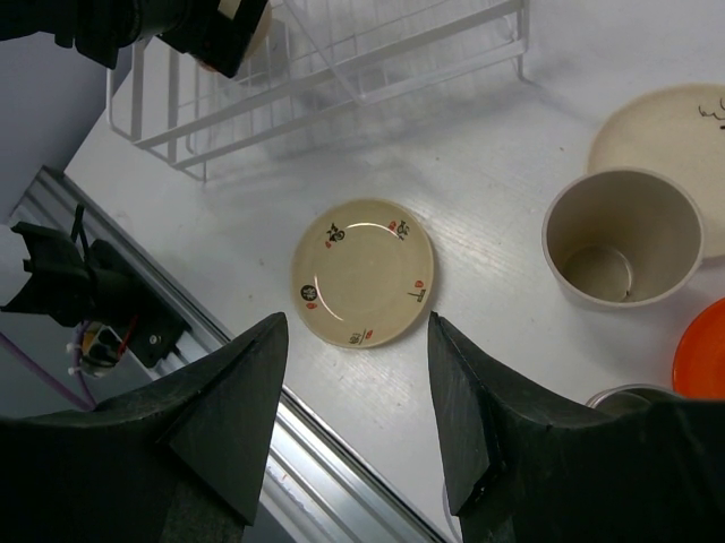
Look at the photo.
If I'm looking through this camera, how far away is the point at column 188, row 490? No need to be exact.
That's 7 cm.
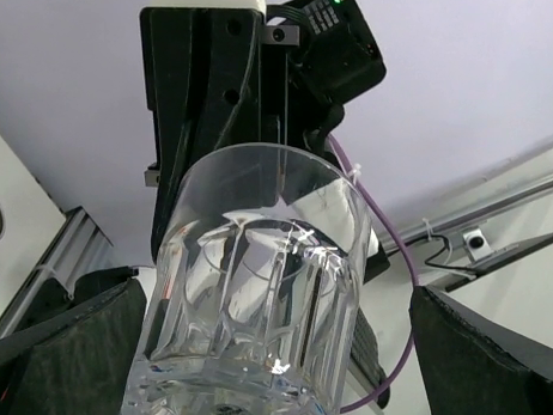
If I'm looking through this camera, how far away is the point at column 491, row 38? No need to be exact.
That's 76 cm.
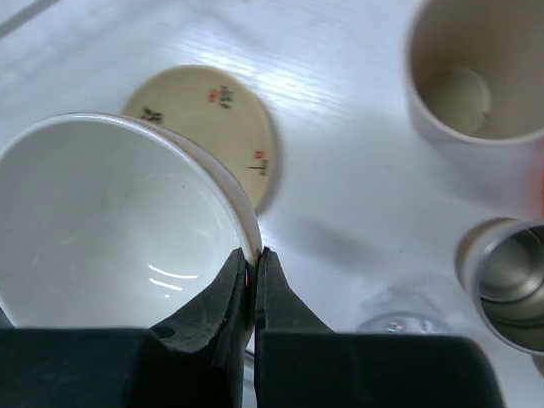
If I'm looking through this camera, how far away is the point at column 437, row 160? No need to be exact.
That's 31 cm.
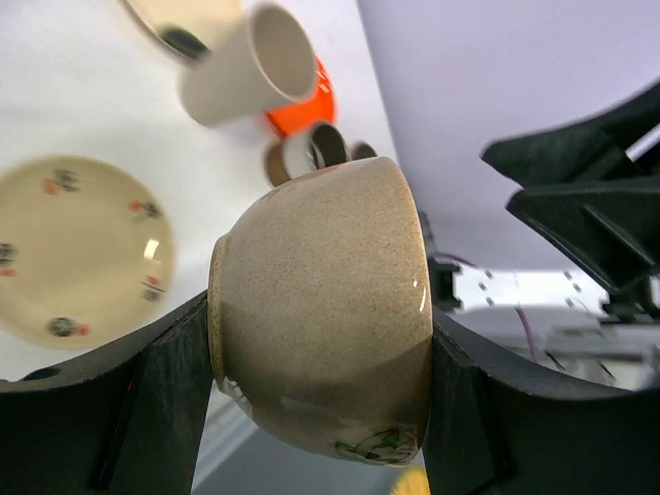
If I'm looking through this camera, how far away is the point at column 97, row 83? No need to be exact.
That's 35 cm.
